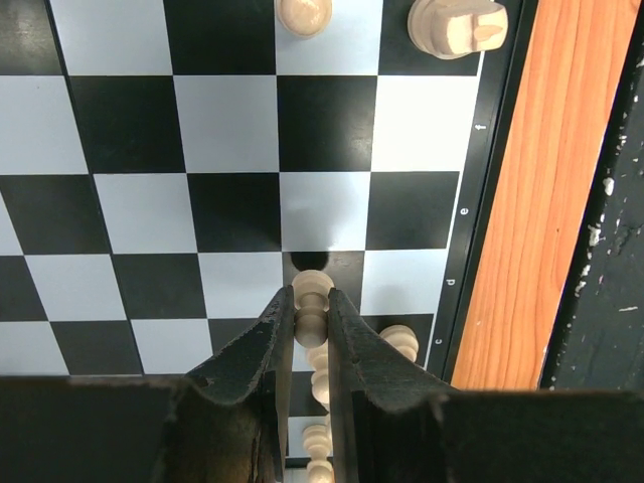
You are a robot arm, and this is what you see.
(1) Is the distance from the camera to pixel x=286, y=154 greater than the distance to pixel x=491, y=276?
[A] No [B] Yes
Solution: A
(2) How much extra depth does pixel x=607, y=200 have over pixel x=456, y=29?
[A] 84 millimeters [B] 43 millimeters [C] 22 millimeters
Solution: A
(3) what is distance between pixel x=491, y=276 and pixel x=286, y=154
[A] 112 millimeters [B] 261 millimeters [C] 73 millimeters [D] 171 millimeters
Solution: A
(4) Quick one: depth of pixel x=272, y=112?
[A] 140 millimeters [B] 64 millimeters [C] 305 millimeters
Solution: A
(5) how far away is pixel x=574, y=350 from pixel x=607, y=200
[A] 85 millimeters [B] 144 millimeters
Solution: A
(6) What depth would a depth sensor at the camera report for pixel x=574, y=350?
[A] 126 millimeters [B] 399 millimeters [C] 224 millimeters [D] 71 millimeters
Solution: C
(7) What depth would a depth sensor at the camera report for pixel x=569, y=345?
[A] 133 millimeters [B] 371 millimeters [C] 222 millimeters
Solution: C
